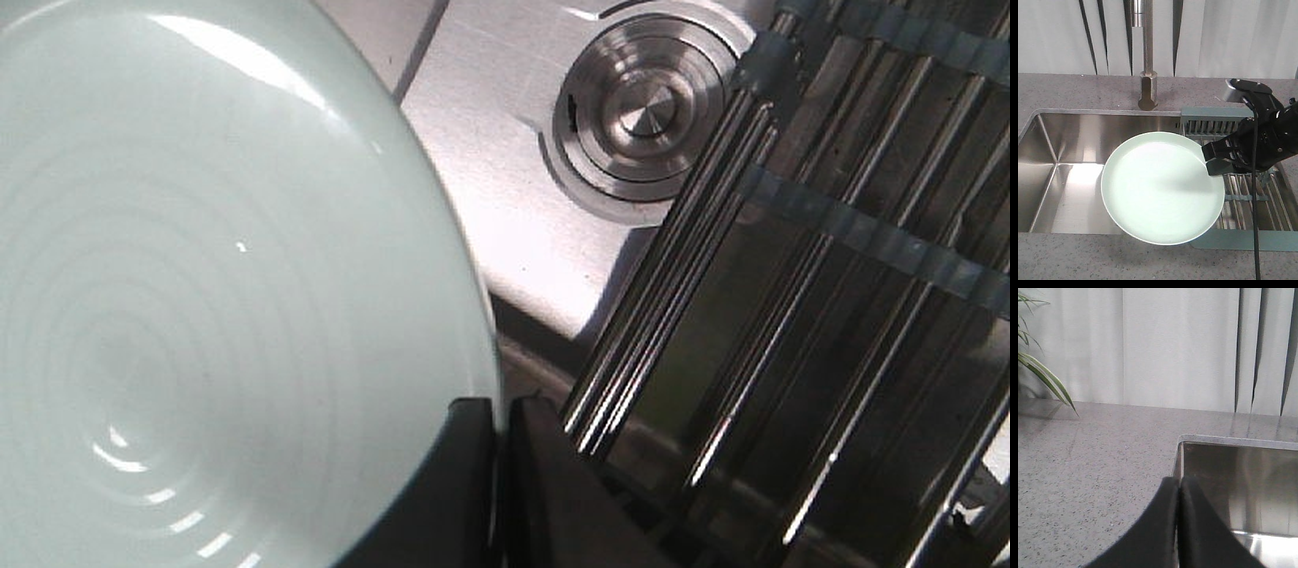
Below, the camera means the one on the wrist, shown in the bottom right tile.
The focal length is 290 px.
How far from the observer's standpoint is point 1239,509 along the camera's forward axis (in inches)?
23.12

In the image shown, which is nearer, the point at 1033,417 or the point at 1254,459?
the point at 1254,459

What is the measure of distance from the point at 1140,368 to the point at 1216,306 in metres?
0.223

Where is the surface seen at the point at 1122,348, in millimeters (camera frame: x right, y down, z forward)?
(-84, -188, 690)

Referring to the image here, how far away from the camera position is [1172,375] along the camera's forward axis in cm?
70.0

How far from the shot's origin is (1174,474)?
1.375ft

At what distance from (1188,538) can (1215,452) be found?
490mm

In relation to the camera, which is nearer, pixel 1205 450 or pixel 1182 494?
pixel 1182 494

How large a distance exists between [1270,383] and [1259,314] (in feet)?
0.514

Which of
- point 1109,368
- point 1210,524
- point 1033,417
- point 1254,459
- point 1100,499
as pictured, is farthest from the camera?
point 1109,368

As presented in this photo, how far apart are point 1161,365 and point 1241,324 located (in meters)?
0.202

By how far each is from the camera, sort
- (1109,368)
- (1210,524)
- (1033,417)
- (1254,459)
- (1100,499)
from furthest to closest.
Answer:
(1109,368) > (1033,417) > (1254,459) > (1100,499) > (1210,524)

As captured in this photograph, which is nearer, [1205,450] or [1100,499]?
[1100,499]

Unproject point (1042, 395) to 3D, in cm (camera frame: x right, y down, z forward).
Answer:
(-29.7, -8.4, 76.4)

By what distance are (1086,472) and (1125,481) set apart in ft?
0.196

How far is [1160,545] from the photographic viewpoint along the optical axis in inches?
2.88

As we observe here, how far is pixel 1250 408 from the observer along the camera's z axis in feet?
2.296

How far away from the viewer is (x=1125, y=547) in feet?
0.236

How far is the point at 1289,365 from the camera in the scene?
65.2cm

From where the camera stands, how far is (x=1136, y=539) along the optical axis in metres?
0.075

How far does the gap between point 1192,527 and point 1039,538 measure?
25.0 cm

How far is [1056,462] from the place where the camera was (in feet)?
1.426

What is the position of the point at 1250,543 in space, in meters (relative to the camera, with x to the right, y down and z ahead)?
(0.178, 0.223, 0.571)
